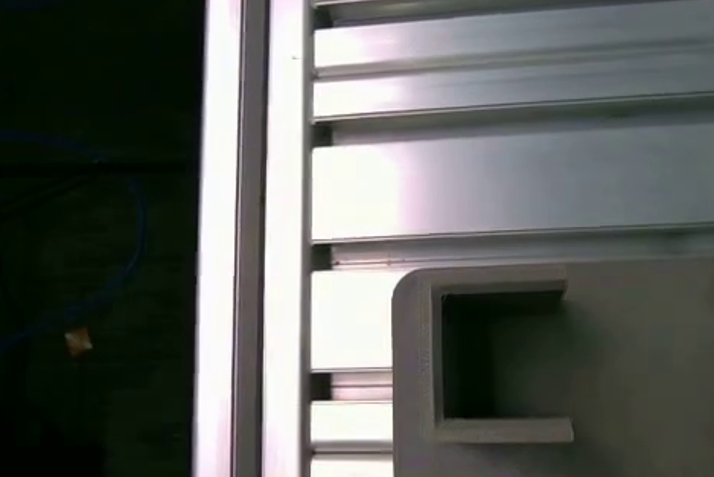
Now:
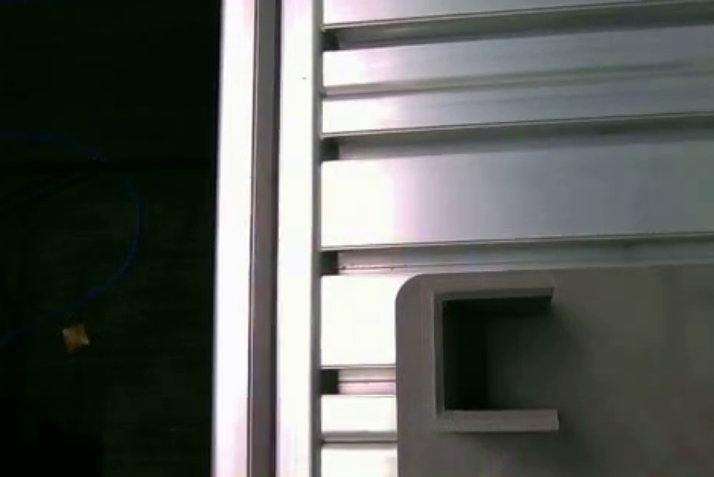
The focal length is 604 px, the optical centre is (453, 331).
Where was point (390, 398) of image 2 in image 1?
[387, 404]
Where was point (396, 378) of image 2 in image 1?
[392, 383]
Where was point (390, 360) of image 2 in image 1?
[387, 363]
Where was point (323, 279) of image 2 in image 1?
[314, 275]
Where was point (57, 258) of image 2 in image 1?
[60, 261]
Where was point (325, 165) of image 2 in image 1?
[316, 151]
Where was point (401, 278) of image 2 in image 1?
[398, 273]
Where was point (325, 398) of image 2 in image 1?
[315, 404]
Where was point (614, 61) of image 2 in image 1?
[630, 37]
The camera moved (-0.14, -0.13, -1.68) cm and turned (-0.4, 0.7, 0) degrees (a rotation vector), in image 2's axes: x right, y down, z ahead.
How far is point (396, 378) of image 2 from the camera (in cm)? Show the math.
Match in image 1: (392, 383)
Lens distortion: small
Corrected for the turn = (392, 383) rotated by (0.4, -0.7, 0) degrees = (385, 379)
Parallax in x = 385 − 396 = -11 px
Pixels from centre = 385 − 453 = -68 px
Depth = (focal length × move right − pixels from centre × move ahead) / parallax = (604 × (-0.14) − (-68) × (-1.68)) / (-11) = (-84.56 − 114.24) / (-11) = -198.8 / (-11) = 18.1 cm
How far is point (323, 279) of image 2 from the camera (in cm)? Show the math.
Match in image 1: (314, 275)
Lens distortion: small
Corrected for the turn = (314, 275) rotated by (0.4, -0.7, 0) degrees = (306, 271)
Parallax in x = 306 − 323 = -17 px
Pixels from centre = 306 − 453 = -147 px
Depth = (focal length × move right − pixels from centre × move ahead) / parallax = (604 × (-0.14) − (-147) × (-1.68)) / (-17) = (-84.56 − 246.96) / (-17) = -331.52 / (-17) = 19.5 cm
